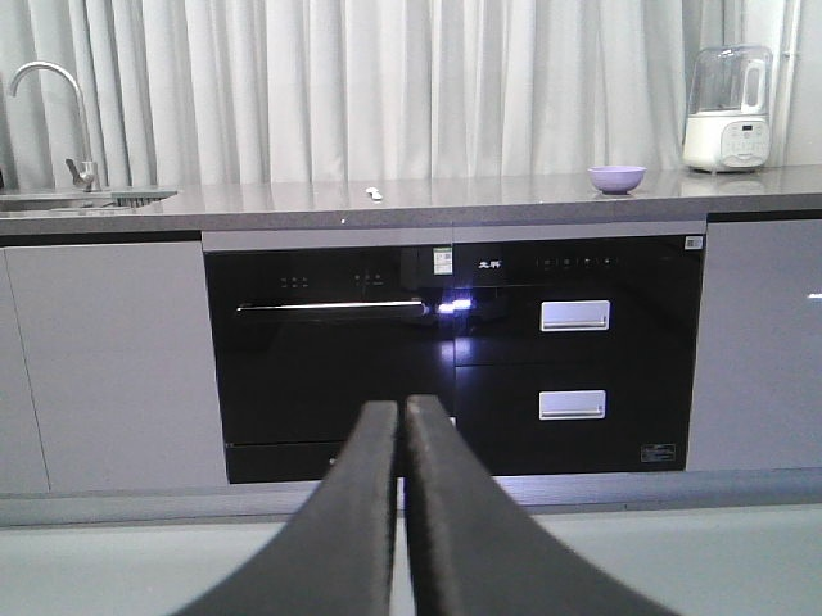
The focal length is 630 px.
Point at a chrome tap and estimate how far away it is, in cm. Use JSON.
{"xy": [87, 171], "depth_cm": 189.7}
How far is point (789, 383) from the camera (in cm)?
157.9
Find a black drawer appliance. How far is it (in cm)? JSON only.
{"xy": [574, 347], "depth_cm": 155.1}
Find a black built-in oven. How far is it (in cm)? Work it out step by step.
Position in the image: (321, 361)
Endpoints: (217, 370), (693, 351)
Apparent size = √((693 - 217)² + (370 - 351)²) = 476 px
Actual size ≈ 115.8 cm
Depth = focal length · actual size / apparent size = 630 · 115.8 / 476 = 153.3 cm
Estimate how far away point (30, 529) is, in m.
1.674
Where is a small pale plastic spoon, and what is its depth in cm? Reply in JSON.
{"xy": [374, 194], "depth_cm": 164.9}
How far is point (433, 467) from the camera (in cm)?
9.0
